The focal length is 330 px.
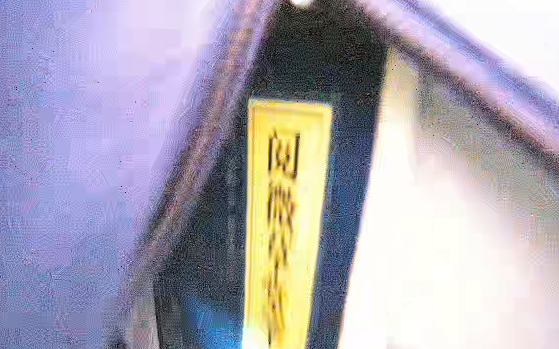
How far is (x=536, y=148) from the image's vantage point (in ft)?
0.217

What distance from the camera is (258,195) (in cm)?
11.2

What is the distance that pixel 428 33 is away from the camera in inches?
2.80

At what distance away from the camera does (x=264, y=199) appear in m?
0.111
